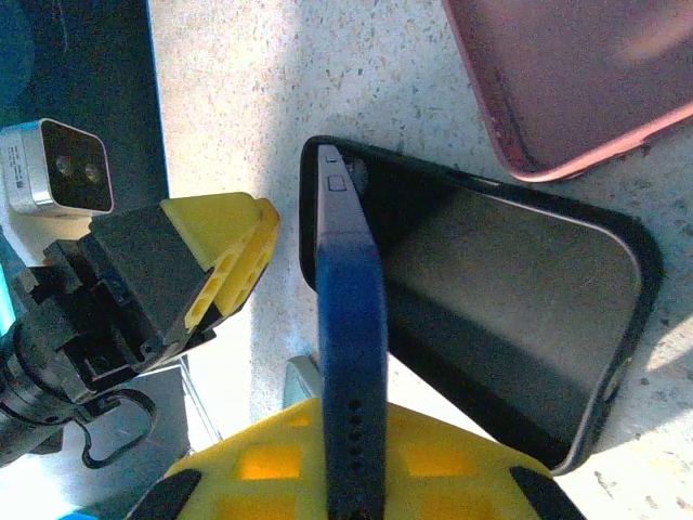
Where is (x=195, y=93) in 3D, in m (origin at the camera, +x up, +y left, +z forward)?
(0.152, 0.136, 0.375)

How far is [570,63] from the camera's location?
9.8 cm

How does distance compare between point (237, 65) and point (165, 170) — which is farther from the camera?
point (165, 170)

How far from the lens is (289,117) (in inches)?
8.94

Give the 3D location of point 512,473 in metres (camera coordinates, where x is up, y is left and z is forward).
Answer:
(-0.031, -0.024, 0.061)

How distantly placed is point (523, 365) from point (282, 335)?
0.625 feet

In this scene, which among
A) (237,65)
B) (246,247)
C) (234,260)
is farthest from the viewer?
(237,65)

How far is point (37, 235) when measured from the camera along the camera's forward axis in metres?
0.197

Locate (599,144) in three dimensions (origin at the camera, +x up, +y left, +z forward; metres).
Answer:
(0.027, -0.057, 0.096)

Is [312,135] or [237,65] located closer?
[312,135]

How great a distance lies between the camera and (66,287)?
0.179m

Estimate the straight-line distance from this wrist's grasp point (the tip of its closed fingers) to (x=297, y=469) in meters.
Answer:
0.029

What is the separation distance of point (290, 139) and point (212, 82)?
0.471 feet

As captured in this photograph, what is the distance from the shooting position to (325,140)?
184mm

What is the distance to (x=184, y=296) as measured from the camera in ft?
0.566

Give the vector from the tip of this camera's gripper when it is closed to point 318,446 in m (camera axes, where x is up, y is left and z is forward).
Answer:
(0.004, 0.006, -0.022)

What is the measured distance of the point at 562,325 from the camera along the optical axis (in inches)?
4.43

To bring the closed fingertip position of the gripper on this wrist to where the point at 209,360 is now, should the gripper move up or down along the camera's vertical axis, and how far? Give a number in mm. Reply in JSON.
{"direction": "down", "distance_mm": 79}

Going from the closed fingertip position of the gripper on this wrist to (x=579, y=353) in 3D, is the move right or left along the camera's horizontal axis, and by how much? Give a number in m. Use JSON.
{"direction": "right", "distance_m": 0.059}

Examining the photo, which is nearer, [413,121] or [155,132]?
[413,121]

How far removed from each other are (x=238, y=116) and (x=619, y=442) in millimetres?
277

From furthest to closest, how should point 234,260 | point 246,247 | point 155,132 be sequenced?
point 155,132
point 246,247
point 234,260

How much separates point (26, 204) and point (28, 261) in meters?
0.026

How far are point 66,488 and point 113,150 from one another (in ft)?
1.719

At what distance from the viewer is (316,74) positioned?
198mm

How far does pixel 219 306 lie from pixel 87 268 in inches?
2.48

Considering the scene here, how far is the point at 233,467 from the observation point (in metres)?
0.070
